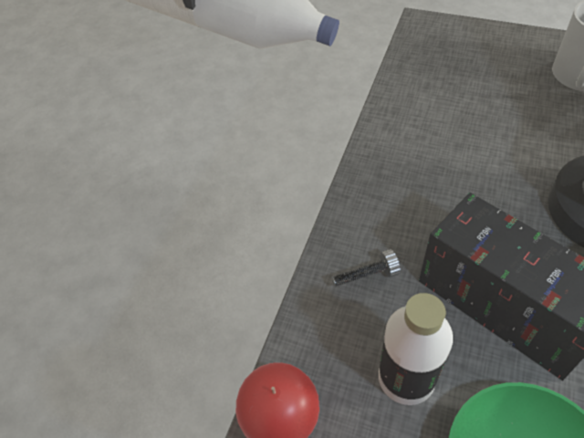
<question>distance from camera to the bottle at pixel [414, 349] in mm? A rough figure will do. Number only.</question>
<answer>431</answer>
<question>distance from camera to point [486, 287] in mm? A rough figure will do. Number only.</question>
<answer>508</answer>
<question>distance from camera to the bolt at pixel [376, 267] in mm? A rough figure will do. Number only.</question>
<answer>583</answer>
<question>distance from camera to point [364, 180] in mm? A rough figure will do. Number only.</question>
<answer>682</answer>
